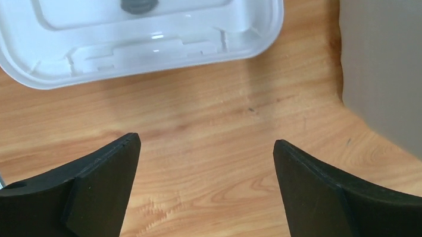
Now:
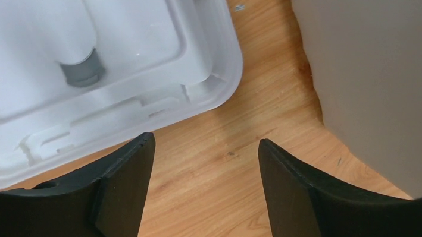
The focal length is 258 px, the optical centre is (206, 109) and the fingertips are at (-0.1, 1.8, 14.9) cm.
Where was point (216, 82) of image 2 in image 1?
[253, 36]
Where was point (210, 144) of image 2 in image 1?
[234, 95]
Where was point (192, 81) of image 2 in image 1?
[232, 29]
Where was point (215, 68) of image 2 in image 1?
[255, 22]
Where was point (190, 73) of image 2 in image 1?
[232, 22]
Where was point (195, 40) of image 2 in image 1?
out of view
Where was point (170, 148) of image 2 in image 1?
[198, 91]
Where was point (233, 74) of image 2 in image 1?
[270, 32]
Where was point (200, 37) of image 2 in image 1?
out of view
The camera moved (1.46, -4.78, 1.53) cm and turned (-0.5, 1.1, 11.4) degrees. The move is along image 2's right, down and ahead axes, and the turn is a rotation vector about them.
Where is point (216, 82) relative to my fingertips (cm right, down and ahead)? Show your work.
Match in image 1: (253, 36)
Lens distortion: small
With the camera's turn undone = (253, 36) rotated by (0.5, -1.1, -11.4) degrees = (232, 26)
Shift in y = 26 - 82 = -56 px
Pixels from centre = 26 - 109 = -83 px
Depth = (focal length × move down - pixels from centre × move ahead) / shift = (258 × (-4.78) - (-83) × 1.53) / (-56) = (-1233.24 - (-126.99)) / (-56) = -1106.25 / (-56) = 19.8 cm
Right of the camera = (x - centre x) × depth / focal length = (216 - 206) × 19.8 / 258 = 0.8 cm
Down from the camera = (y - centre y) × depth / focal length = (82 - 109) × 19.8 / 258 = -2.1 cm
From the fingertips = (right, down, depth) - fingertips = (0.8, -2.1, 19.8) - (-0.1, 1.8, 14.9) = (0.9, -3.9, 4.9) cm
Between the fingers? no
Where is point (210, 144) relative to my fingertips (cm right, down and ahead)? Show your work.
Match in image 1: (234, 95)
Lens distortion: small
With the camera's turn undone = (234, 95) rotated by (0.5, -1.1, -11.4) degrees = (226, 88)
Shift in y = 88 - 144 = -56 px
Pixels from centre = 88 - 109 = -21 px
Depth = (focal length × move down - pixels from centre × move ahead) / shift = (258 × (-4.78) - (-21) × 1.53) / (-56) = (-1233.24 - (-32.13)) / (-56) = -1201.11 / (-56) = 21.4 cm
Right of the camera = (x - centre x) × depth / focal length = (210 - 206) × 21.4 / 258 = 0.3 cm
Down from the camera = (y - centre y) × depth / focal length = (144 - 109) × 21.4 / 258 = 2.9 cm
From the fingertips = (right, down, depth) - fingertips = (0.3, 2.9, 21.4) - (-0.1, 1.8, 14.9) = (0.4, 1.1, 6.5) cm
Between the fingers? no
